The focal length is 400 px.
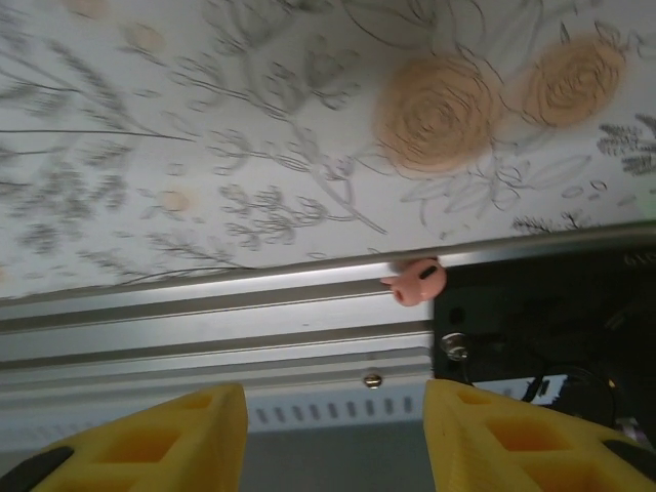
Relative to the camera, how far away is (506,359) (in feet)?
0.63

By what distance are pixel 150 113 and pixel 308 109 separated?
50 millimetres

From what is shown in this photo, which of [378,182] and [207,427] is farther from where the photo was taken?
[378,182]

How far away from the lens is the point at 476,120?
127mm

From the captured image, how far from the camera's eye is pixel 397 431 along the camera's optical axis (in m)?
0.25

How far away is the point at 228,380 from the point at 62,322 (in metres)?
0.09

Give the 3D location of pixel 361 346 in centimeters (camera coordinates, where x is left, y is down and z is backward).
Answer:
(-1.5, 5.0, -19.9)

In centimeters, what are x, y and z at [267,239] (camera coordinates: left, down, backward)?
(2.5, -0.3, -15.8)

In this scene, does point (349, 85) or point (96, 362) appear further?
point (96, 362)

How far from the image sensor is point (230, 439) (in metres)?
0.08

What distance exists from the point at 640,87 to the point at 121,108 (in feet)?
0.53

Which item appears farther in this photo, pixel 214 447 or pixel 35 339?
pixel 35 339

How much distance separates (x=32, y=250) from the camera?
0.534 feet

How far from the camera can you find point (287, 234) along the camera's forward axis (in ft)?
0.51

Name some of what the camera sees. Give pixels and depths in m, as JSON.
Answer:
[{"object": "black bracket", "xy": [542, 339], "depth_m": 0.184}, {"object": "loose earbud", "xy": [413, 281], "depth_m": 0.156}, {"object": "metal rail", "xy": [204, 328], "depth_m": 0.191}]

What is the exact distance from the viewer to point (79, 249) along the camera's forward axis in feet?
0.53

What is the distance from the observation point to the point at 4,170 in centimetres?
14.0

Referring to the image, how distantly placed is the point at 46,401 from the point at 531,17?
300 millimetres
